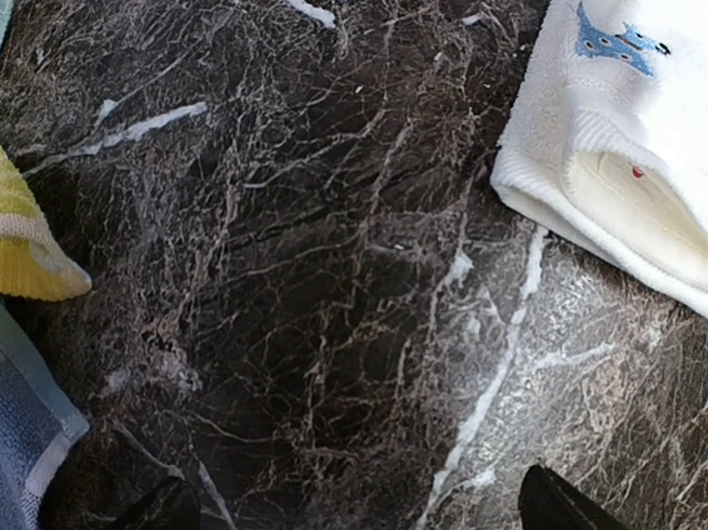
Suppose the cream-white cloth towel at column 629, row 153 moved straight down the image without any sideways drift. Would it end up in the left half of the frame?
no

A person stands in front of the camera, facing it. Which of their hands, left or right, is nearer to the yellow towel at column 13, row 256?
right

